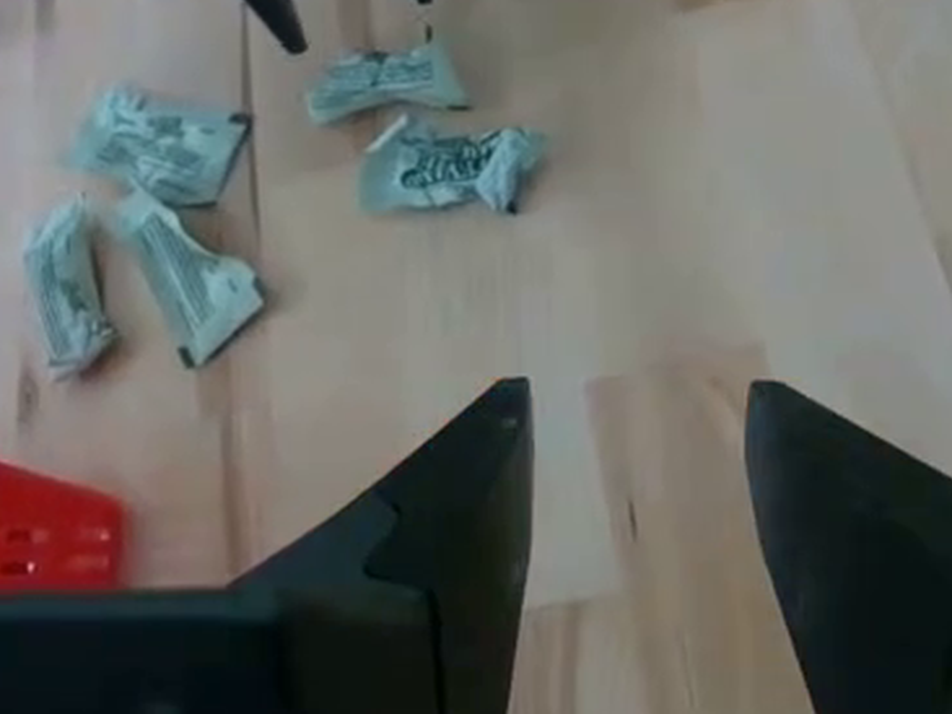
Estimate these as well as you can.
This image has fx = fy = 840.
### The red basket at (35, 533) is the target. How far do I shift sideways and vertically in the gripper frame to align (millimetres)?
The gripper should go 134 mm left and 69 mm down.

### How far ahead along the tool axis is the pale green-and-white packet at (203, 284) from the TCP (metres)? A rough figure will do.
That'd be 0.13 m.

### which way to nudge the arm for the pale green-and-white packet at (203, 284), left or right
Left.

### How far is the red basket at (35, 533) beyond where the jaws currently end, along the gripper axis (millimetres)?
65 mm in the pointing direction.

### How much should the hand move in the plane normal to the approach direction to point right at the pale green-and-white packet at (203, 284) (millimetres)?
You'd move 114 mm left and 30 mm down.

